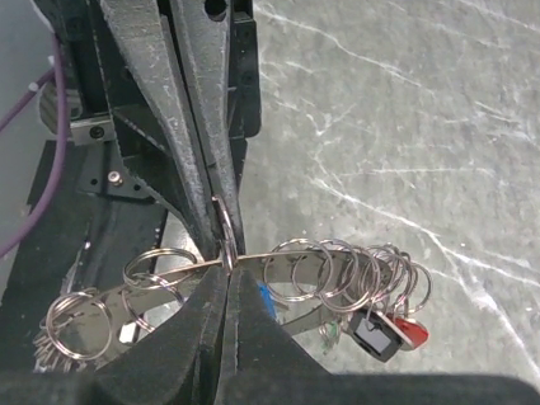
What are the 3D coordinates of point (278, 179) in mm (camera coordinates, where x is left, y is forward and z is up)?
(-7, 479, 20)

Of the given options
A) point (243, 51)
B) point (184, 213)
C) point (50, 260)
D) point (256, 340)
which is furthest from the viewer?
point (50, 260)

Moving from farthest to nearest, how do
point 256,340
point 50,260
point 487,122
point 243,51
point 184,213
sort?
point 487,122, point 50,260, point 243,51, point 184,213, point 256,340

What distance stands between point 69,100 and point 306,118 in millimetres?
208

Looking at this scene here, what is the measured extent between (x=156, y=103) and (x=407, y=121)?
0.360m

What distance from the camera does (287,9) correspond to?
551 millimetres

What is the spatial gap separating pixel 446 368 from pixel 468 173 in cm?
16.3

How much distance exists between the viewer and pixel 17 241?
46.4 cm

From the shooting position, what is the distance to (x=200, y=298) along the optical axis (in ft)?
0.381

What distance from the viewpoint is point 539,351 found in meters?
0.410

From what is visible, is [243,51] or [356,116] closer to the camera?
[243,51]

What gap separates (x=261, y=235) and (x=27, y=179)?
219 millimetres

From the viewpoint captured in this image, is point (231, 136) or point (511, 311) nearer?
point (231, 136)

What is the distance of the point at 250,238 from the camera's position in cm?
45.9

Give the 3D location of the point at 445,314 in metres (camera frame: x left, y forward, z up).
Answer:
(-0.134, 0.425, -0.086)

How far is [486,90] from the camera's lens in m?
0.499

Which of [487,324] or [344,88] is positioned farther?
[344,88]

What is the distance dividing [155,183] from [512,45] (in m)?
0.432

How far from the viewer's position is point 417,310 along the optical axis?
0.425m

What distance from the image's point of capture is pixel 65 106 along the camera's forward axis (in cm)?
42.6

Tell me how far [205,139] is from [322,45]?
38.9 centimetres

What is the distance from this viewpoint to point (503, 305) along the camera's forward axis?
0.424 m

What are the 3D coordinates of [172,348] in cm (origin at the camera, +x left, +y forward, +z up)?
(1.6, 8.8, -2.3)
